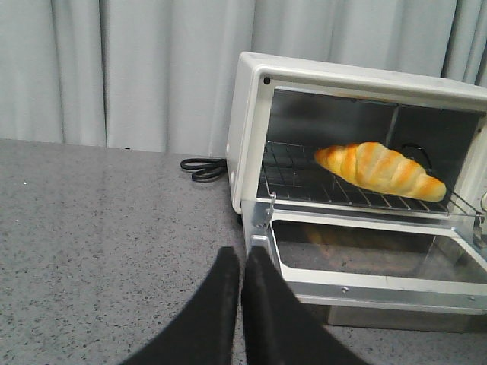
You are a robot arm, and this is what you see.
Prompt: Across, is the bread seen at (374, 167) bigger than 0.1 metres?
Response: no

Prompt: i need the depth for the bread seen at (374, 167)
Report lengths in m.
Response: 0.435 metres

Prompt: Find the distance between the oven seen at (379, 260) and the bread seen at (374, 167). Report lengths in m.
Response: 0.109 metres

